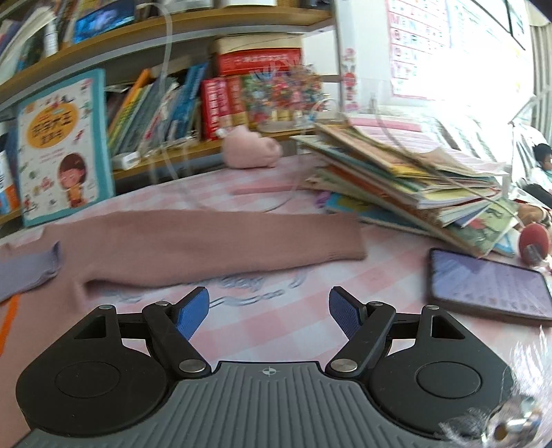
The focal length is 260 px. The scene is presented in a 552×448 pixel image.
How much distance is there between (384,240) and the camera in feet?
0.842

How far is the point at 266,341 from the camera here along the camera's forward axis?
17.2cm

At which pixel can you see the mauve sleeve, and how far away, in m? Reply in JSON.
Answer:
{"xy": [221, 241], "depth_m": 0.265}

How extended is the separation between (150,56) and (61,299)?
590 millimetres

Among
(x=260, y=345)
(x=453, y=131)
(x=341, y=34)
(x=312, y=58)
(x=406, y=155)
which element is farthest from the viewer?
(x=453, y=131)

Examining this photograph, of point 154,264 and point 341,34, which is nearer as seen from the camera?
point 154,264

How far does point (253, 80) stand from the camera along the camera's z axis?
51.3cm

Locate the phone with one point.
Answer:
(490,289)

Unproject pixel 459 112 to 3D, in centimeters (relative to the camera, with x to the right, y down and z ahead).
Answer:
(95.4, -58.7, 91.9)

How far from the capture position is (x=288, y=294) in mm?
208

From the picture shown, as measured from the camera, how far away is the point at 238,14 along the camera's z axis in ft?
1.207

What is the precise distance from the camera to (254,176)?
0.440m

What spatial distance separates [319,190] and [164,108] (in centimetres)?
38.0

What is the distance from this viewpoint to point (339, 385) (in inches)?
1.91

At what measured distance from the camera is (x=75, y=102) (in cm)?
35.6

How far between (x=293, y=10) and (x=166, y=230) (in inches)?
19.67

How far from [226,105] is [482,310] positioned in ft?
1.943

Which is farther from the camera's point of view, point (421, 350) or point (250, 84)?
point (250, 84)

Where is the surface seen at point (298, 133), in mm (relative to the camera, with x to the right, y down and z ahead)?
(66, -211, 535)
